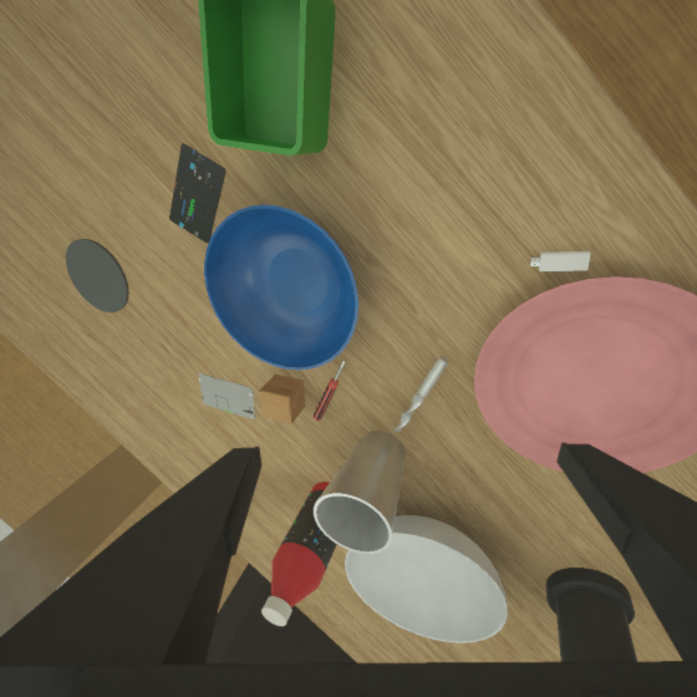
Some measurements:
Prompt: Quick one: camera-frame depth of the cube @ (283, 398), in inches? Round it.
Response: around 18 inches

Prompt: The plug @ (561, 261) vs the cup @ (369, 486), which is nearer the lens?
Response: the plug

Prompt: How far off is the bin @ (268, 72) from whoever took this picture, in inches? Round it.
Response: around 13 inches

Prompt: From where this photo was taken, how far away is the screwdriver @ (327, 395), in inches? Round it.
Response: around 18 inches

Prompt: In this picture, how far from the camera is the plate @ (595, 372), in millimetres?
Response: around 350 millimetres

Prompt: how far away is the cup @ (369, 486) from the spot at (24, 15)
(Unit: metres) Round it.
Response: around 0.58 metres

